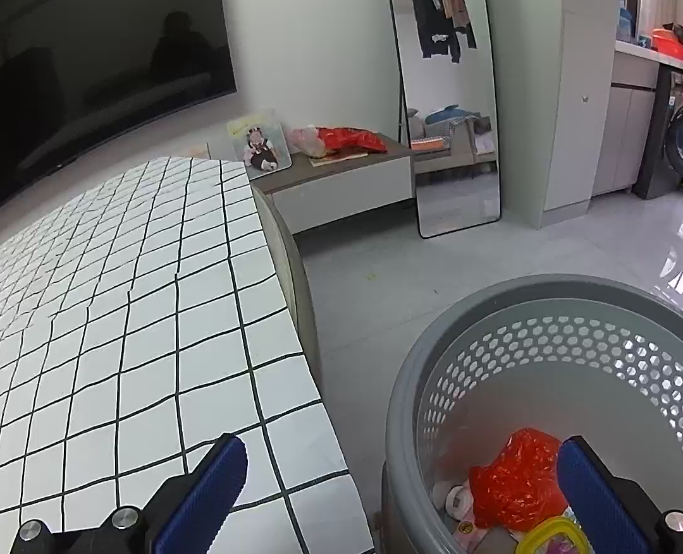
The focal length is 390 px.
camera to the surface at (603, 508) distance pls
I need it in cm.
6.5

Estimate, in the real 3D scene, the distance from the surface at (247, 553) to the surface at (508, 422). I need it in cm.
30.1

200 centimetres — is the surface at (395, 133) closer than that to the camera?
yes

